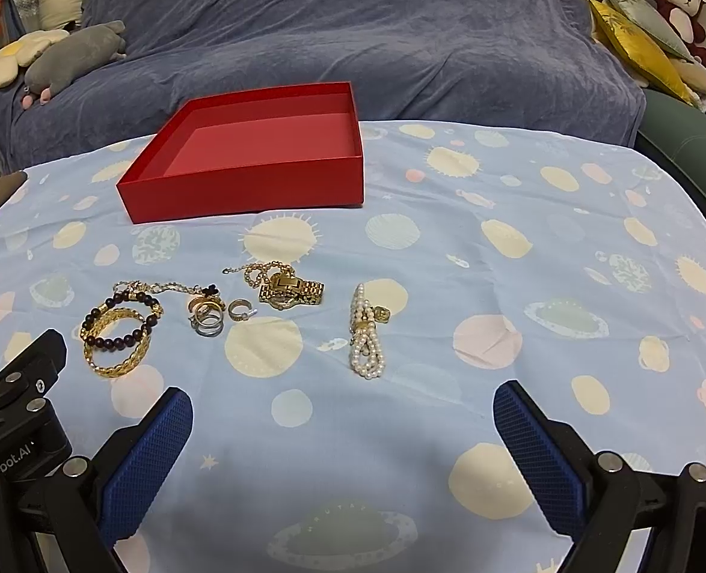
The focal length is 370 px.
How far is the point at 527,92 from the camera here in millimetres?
812

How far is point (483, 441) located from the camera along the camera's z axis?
190mm

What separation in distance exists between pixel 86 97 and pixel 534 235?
117.3 cm

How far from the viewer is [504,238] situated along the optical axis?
1.012 ft

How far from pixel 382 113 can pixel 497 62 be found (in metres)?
0.358

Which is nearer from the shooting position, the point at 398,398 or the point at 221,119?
the point at 398,398

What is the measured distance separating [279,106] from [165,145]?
0.567 feet

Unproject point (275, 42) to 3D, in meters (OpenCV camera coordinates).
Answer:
(-0.217, -0.696, 0.873)

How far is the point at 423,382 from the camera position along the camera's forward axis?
217 millimetres

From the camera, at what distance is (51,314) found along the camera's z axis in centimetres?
24.7

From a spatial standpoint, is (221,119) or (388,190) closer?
(388,190)

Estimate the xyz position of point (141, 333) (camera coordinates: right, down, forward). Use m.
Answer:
(-0.154, 0.035, 0.237)

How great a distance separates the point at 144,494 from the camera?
2.79 inches

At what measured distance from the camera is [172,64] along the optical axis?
84.6 cm

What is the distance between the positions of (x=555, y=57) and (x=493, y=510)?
47.95 inches

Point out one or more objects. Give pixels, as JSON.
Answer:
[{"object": "red box", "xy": [249, 158]}]

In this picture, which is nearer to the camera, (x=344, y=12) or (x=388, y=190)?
(x=388, y=190)

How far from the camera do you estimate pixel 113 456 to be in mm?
67
